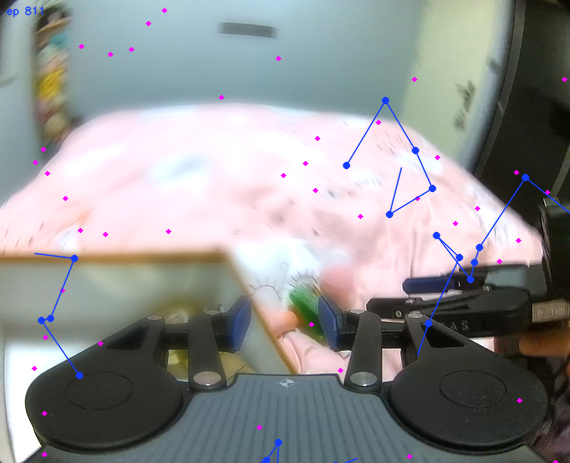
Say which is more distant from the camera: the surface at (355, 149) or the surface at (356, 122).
The surface at (356, 122)
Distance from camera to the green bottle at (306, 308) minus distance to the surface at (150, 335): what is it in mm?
265 millimetres
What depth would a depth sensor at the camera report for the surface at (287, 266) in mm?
399 millimetres
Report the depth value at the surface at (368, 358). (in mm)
70 millimetres
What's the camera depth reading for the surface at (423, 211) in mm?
456 millimetres
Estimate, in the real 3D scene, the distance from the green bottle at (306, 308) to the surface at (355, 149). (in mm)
764 millimetres
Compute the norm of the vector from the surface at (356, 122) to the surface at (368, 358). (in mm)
1263 millimetres
